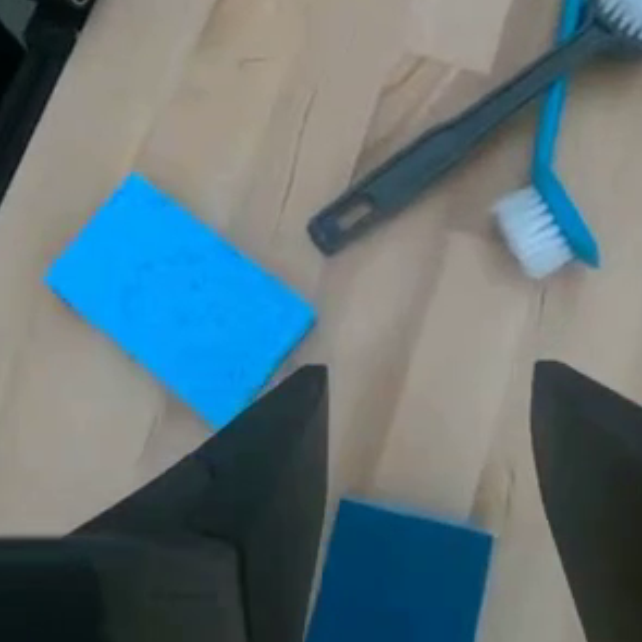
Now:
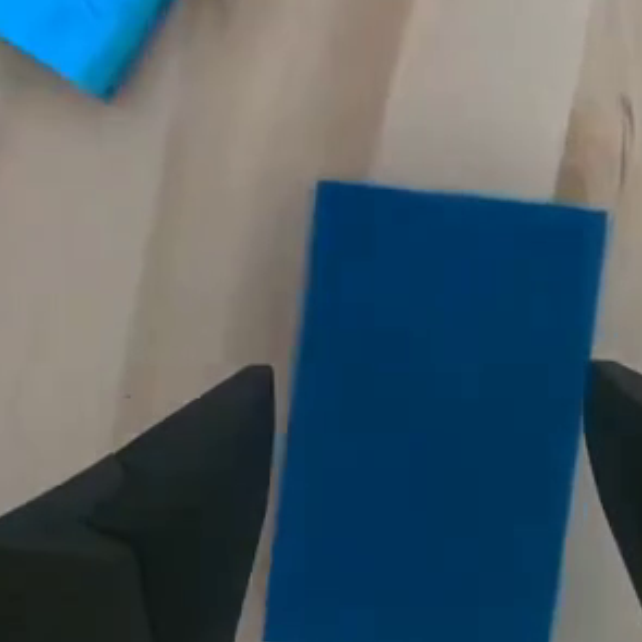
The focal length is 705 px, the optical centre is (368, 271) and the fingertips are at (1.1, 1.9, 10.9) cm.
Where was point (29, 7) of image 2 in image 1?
[194, 382]
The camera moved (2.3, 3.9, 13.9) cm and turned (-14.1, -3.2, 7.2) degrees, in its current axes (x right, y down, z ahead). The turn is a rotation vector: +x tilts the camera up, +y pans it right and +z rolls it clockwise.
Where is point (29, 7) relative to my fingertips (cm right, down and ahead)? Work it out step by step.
Same point in image 1: (194, 382)
Lens distortion: small
With the camera's turn undone = (194, 382) rotated by (14.1, 3.2, -7.2) degrees = (241, 226)
Shift in y = 226 - 7 = 219 px
Pixels from centre = 226 - 271 = -45 px
Depth = (focal length * move down - pixels from centre * move ahead) / shift = (705 * 3.9 - (-45) * 13.9) / 219 = (2749.5 - (-625.5)) / 219 = 3375 / 219 = 15.4 cm
Right of the camera = (x - centre x) * depth / focal length = (29 - 368) * 15.4 / 705 = -7.4 cm
Down from the camera = (y - centre y) * depth / focal length = (7 - 271) * 15.4 / 705 = -5.8 cm
From the fingertips = (right, down, depth) - fingertips = (-7.4, -5.8, 15.4) - (1.1, 1.9, 10.9) = (-8.5, -7.7, 4.5) cm
Between the fingers? no
